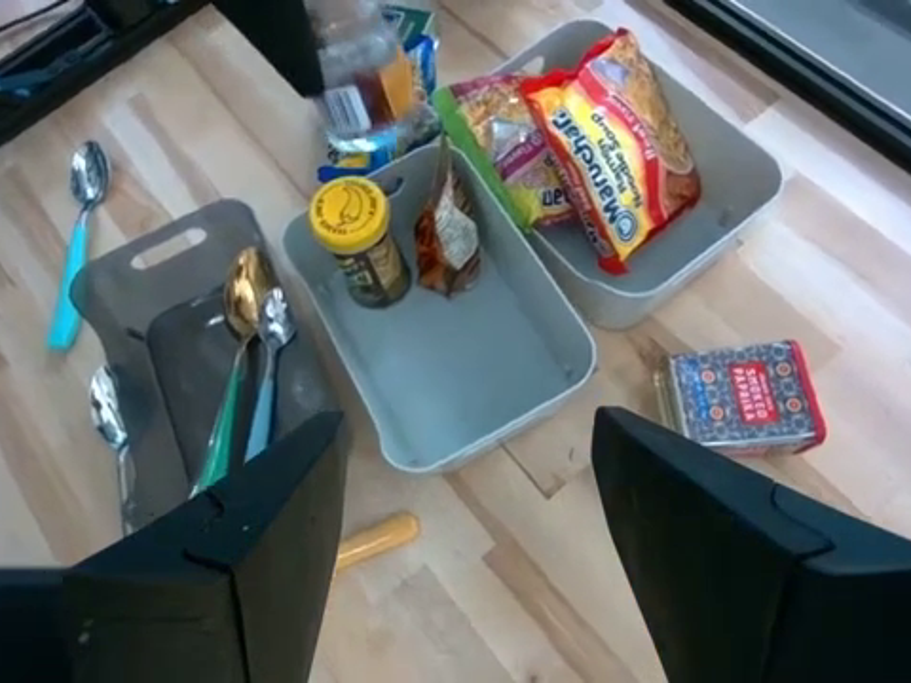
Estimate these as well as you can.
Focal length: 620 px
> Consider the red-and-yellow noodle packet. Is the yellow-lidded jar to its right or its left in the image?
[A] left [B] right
[A]
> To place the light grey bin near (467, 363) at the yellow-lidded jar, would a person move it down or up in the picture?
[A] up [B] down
[A]
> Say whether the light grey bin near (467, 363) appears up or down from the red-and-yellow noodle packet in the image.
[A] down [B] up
[A]
